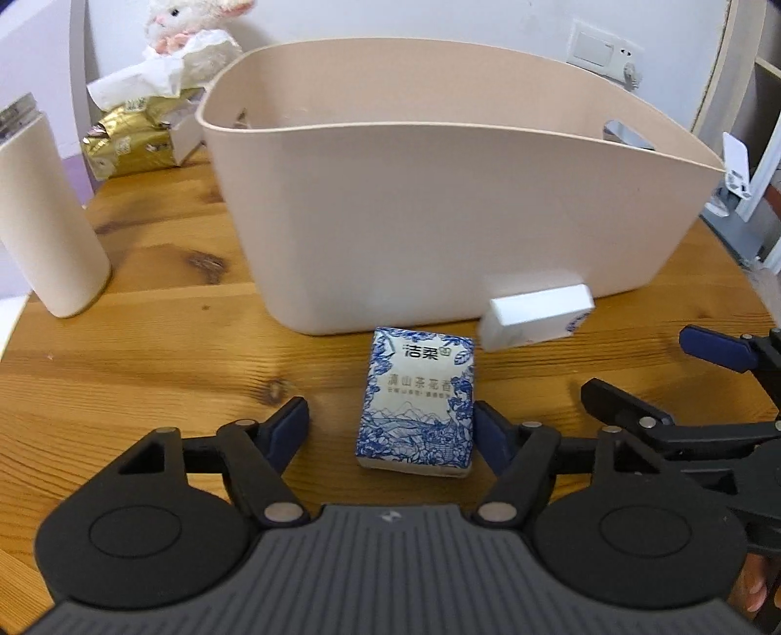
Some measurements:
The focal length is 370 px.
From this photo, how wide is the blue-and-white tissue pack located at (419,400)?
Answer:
About 4.1 centimeters.
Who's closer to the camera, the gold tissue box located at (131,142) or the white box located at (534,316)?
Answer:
The white box.
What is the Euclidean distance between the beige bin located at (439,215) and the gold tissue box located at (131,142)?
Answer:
About 34.4 centimeters.
